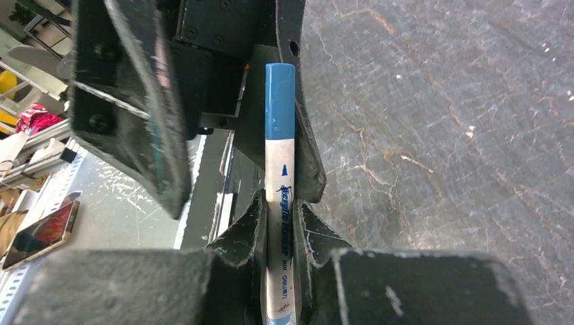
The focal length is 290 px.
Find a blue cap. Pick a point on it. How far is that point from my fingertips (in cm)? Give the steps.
Where the fingertips would meet: at (282, 196), depth ≈ 15.0 cm
Blue cap: at (279, 71), depth ≈ 11.3 cm
Forward = object depth − fingertip depth = 11.3 − 15.0 = -3.7 cm
Right of the fingertips ≈ -0.1 cm
Down from the fingertips ≈ -5.2 cm
Total distance = √(forward² + right² + down²) = √((-3.7)² + (-0.1)² + (-5.2)²) = 6.4 cm
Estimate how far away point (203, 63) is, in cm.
15.1
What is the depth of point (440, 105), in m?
0.294
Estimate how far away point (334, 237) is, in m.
0.086
